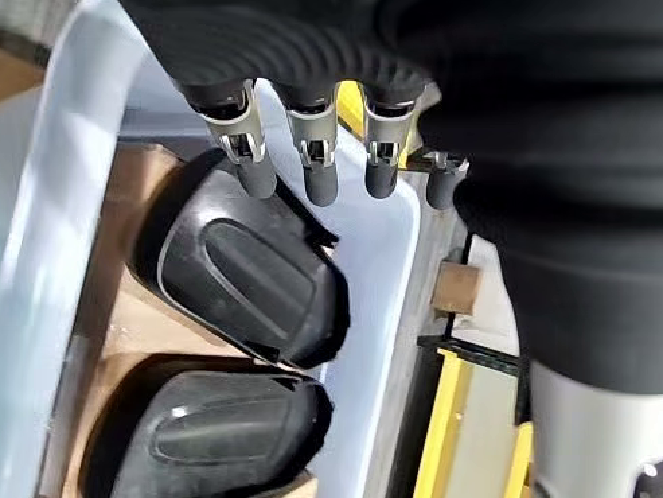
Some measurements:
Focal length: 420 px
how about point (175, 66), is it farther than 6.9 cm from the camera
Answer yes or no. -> Yes
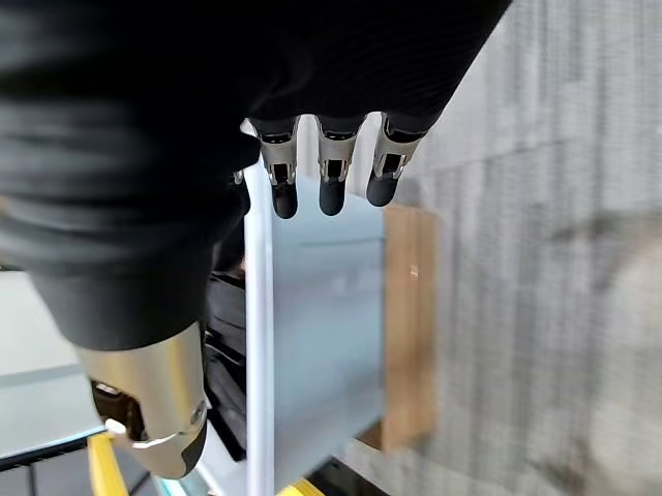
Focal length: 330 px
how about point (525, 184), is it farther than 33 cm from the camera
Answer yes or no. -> Yes
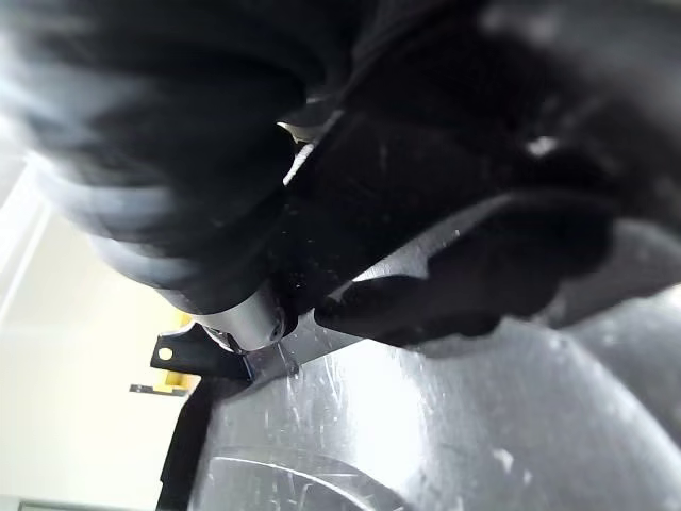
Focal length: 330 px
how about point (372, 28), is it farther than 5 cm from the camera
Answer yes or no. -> Yes
